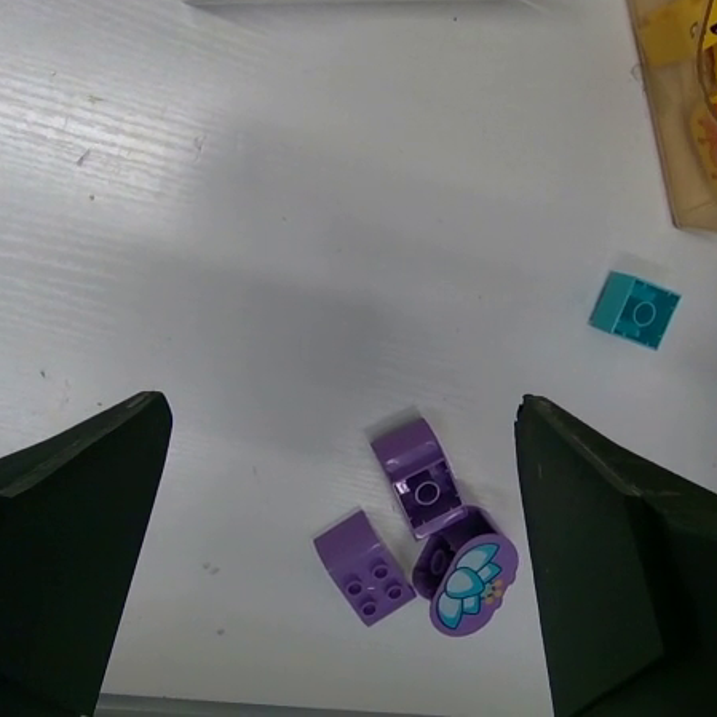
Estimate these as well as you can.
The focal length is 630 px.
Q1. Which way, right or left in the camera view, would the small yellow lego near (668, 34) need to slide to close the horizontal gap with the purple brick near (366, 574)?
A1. Left

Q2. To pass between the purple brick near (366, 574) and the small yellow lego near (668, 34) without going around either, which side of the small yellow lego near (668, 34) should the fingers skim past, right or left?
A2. Left

